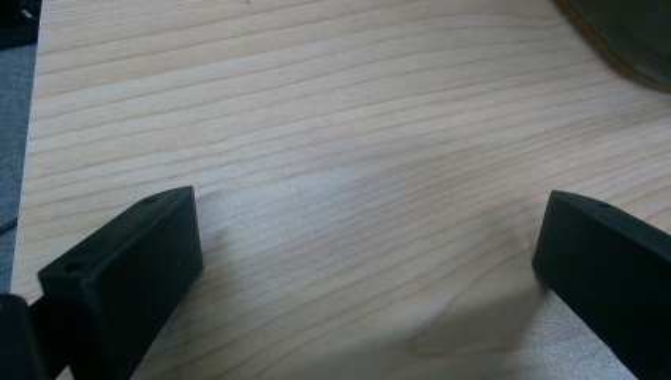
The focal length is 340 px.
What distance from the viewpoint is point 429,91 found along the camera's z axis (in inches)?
5.24

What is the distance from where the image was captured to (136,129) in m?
0.120

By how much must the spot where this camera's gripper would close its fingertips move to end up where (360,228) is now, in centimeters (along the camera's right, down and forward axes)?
(-0.2, 0.5, -0.4)

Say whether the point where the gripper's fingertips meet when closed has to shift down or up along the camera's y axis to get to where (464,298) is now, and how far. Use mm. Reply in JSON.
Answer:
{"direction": "down", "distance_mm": 25}

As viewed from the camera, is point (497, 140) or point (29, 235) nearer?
point (29, 235)

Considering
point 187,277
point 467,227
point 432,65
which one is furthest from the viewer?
point 432,65

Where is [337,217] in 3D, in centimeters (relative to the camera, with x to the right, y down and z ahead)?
(0.1, 0.9, 11.1)

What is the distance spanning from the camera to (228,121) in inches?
4.79

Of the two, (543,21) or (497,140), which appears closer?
(497,140)

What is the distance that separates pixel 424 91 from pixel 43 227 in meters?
0.137

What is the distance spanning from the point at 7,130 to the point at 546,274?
105.4 centimetres

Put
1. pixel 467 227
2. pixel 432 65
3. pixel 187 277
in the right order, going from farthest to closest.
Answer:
pixel 432 65
pixel 467 227
pixel 187 277

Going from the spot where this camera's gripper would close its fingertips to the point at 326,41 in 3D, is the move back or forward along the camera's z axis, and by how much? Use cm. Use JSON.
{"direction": "forward", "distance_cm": 2.7}

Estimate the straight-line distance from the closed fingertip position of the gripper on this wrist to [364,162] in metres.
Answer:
0.018

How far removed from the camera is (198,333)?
0.095 m

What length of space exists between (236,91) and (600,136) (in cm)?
13.9

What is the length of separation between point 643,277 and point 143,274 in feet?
0.312

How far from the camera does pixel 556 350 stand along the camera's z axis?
0.319ft

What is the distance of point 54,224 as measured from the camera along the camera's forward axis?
10.5 centimetres

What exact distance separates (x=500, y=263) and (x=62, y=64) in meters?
0.175

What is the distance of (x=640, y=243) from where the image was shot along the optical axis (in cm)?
6.4

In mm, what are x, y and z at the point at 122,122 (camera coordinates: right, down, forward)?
(-75, -24, 121)

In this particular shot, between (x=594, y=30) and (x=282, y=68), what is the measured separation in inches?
5.42

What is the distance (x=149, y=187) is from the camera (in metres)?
0.111

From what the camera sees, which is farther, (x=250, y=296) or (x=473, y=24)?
(x=473, y=24)

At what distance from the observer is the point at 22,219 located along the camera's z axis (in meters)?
0.106

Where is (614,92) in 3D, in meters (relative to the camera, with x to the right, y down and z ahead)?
(0.114, -0.040, 0.139)
